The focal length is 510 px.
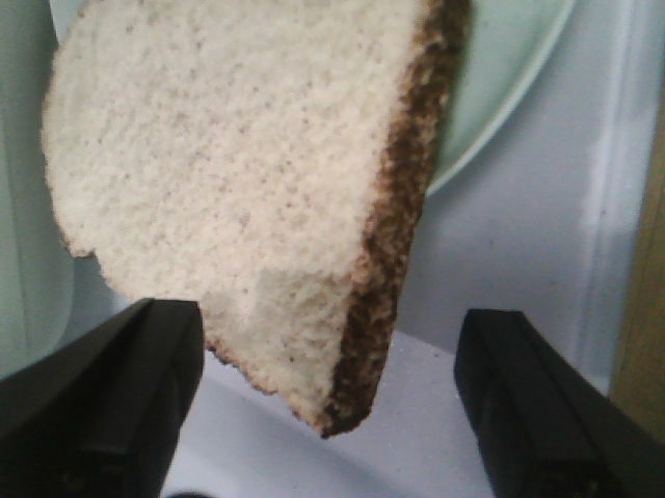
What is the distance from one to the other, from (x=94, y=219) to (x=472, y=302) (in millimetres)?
122

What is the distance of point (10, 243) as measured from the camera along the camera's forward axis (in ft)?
0.618

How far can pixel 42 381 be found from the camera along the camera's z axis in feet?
0.246

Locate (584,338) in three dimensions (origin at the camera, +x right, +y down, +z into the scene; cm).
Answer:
(6.1, 2.8, 12.5)

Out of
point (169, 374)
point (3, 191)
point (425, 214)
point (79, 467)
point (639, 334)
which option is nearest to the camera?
point (79, 467)

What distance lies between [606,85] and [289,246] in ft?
0.265

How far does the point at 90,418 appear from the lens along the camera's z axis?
2.92 inches

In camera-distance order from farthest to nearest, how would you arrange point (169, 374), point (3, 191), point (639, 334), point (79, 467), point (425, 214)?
point (3, 191) → point (425, 214) → point (639, 334) → point (169, 374) → point (79, 467)

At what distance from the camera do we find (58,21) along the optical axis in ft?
0.600

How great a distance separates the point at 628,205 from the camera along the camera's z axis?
0.378 ft

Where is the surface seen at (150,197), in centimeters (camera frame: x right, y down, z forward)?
(-5.6, -0.9, 15.5)

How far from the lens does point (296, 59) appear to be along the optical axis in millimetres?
125

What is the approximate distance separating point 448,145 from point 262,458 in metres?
0.145

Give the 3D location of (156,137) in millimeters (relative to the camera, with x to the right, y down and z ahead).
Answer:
(-53, -26, 153)

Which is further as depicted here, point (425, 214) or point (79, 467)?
point (425, 214)

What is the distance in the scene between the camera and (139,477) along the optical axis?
0.245 ft

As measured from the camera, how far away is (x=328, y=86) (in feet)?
0.395

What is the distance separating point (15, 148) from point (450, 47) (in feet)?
0.518

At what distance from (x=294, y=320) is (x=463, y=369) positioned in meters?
0.043

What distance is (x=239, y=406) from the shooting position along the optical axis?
0.665 feet

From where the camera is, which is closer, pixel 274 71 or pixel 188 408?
pixel 188 408

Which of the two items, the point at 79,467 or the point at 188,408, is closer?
the point at 79,467
